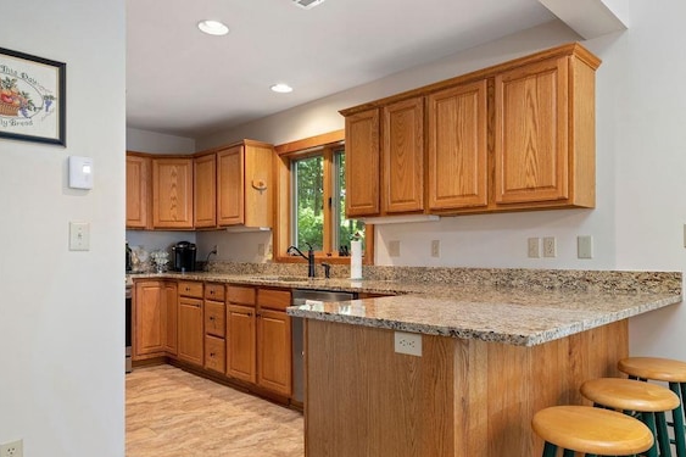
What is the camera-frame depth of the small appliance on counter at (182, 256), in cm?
540.6
